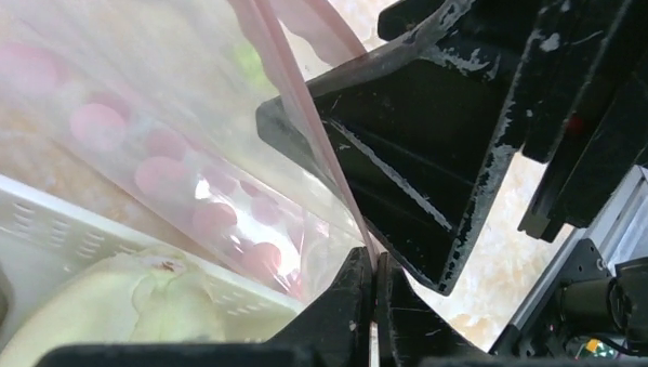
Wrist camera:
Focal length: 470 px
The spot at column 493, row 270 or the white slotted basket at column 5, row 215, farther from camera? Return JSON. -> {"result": "spot at column 493, row 270"}
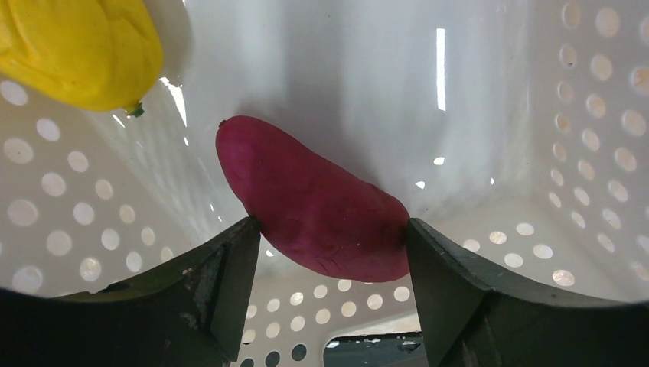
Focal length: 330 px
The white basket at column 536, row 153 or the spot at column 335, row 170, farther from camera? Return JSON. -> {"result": "white basket at column 536, row 153"}
